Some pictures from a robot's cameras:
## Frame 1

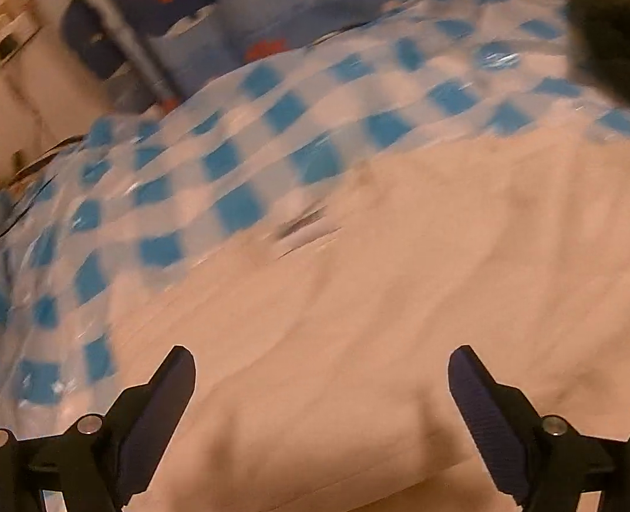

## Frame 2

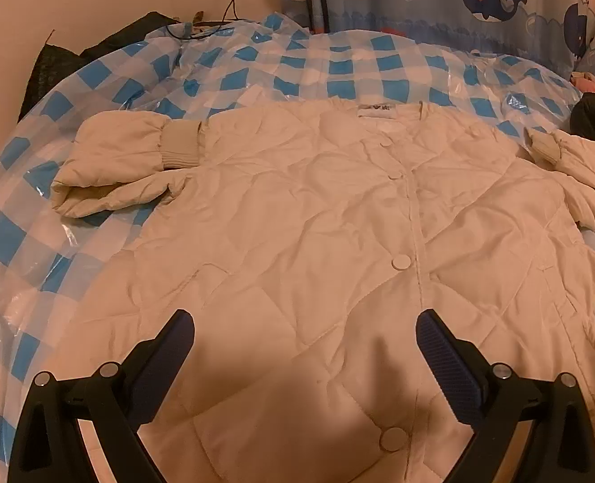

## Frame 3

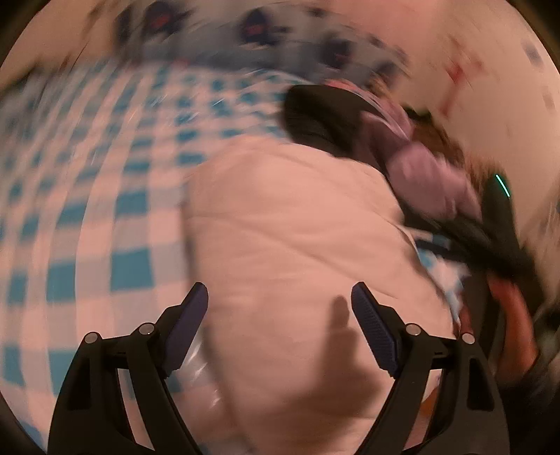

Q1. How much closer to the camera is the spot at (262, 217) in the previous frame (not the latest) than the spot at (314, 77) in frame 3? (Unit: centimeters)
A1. 64.1 centimetres.

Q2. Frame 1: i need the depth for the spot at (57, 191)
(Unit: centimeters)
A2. Roughly 45.8 centimetres.

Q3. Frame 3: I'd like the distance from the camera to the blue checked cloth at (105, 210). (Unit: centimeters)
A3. Roughly 24.7 centimetres.

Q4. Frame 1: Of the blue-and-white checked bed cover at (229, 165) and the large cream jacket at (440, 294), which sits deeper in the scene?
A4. The blue-and-white checked bed cover.

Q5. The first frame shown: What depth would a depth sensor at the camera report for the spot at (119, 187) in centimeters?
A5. Roughly 48.3 centimetres.

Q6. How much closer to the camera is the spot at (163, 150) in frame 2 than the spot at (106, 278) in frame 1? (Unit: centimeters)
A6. 7.7 centimetres.

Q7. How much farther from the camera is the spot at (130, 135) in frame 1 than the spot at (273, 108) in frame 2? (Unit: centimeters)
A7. 16.3 centimetres.

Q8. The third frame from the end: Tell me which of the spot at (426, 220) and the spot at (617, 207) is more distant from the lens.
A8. The spot at (426, 220).

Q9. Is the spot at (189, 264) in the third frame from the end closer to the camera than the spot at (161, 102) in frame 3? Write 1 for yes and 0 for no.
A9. 1

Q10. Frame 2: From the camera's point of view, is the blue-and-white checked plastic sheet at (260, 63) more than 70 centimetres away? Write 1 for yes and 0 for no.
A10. 0

